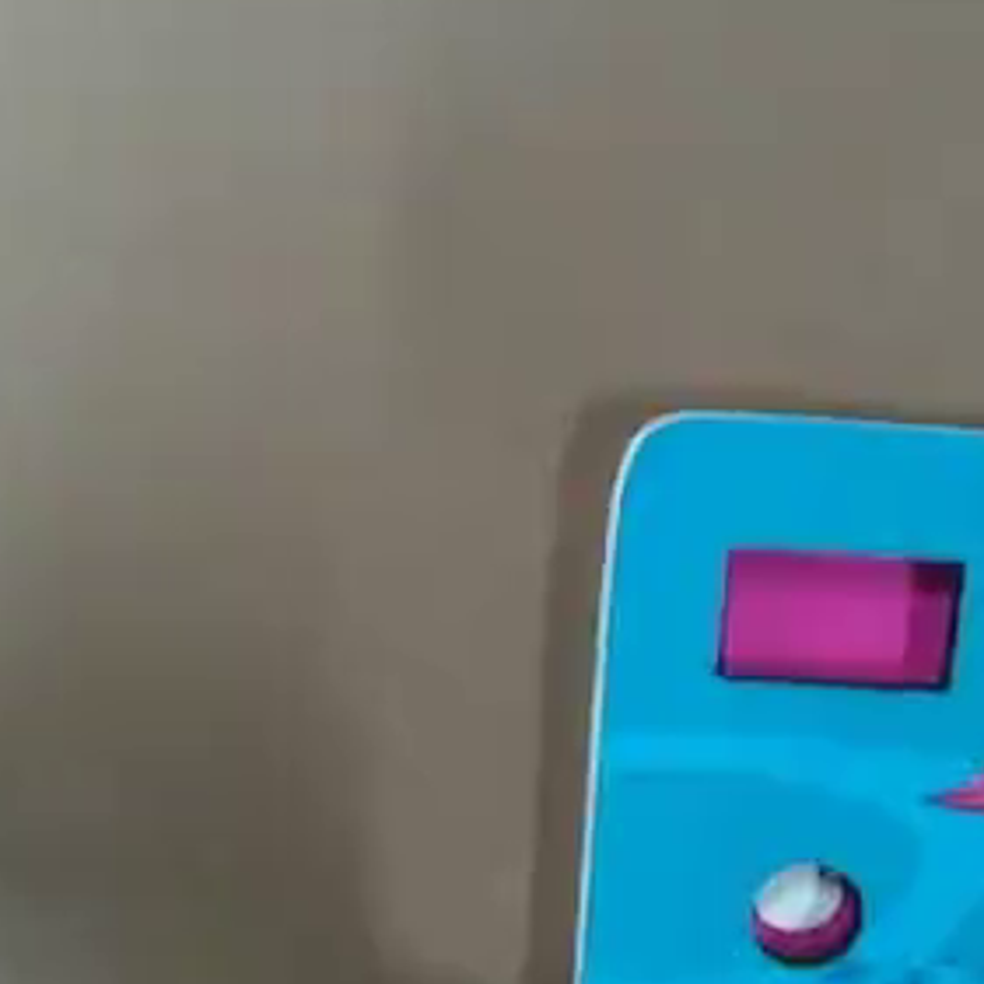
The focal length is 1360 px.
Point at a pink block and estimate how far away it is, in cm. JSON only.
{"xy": [803, 614], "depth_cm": 14.0}
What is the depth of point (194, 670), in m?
0.146
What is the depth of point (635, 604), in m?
0.137
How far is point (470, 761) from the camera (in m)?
0.148
